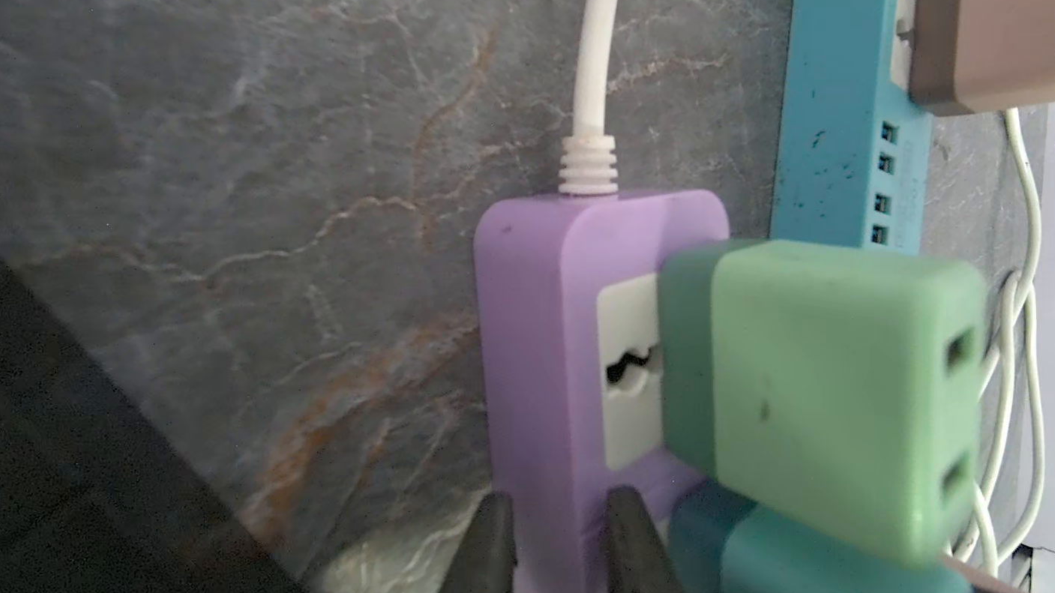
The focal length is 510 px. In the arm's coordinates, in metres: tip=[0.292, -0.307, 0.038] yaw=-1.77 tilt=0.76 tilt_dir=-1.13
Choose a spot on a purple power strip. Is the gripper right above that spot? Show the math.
Purple power strip: at (555, 249)
Where the gripper would land: (544, 526)
Gap right in the picture ~ -0.001 m
Gap up in the picture ~ 0.049 m
Picture right, in the arm's axes = (cos(yaw), sin(yaw)) = (cos(-1.77), sin(-1.77)) = (-0.198, -0.980)
Picture up, in the arm's axes = (-sin(yaw), cos(yaw)) = (0.980, -0.198)
Move = gap right * picture right + gap up * picture up = -0.001 * (-0.198, -0.980) + 0.049 * (0.980, -0.198) = (0.048, -0.009) m
Goal = tip + move = (0.292, -0.307) + (0.048, -0.009) = (0.340, -0.316) m
Length of the move = sqrt(0.048**2 + (-0.009)**2) = 0.049 m
Lined up (within 0.02 m)? 0.049 >= 0.02, so no
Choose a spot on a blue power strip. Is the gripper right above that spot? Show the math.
Blue power strip: at (850, 187)
Where the gripper would land: (544, 526)
Gap right in the picture ~ 0.120 m
Gap up in the picture ~ 0.062 m
Picture right, in the arm's axes = (cos(yaw), sin(yaw)) = (cos(-1.77), sin(-1.77)) = (-0.198, -0.980)
Picture up, in the arm's axes = (-sin(yaw), cos(yaw)) = (0.980, -0.198)
Move = gap right * picture right + gap up * picture up = 0.120 * (-0.198, -0.980) + 0.062 * (0.980, -0.198) = (0.037, -0.130) m
Goal = tip + move = (0.292, -0.307) + (0.037, -0.130) = (0.329, -0.437) m
Length of the move = sqrt(0.037**2 + (-0.130)**2) = 0.135 m
Lined up (within 0.02 m)? 0.135 >= 0.02, so no
